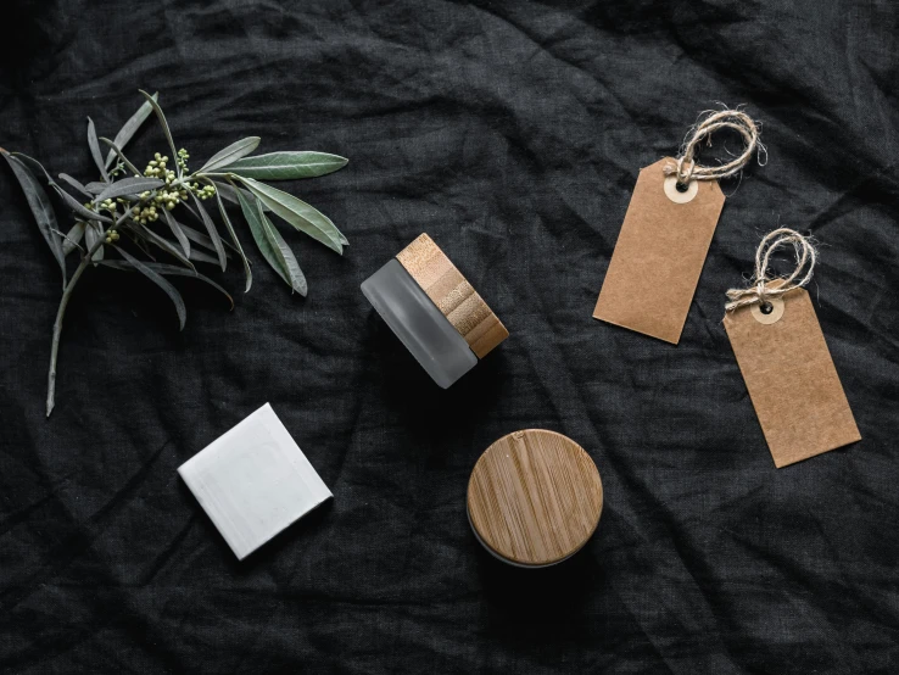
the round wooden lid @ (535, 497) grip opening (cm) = 6
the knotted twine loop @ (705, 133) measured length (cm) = 5
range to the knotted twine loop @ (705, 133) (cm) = 63
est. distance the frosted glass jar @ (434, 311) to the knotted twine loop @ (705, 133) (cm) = 15
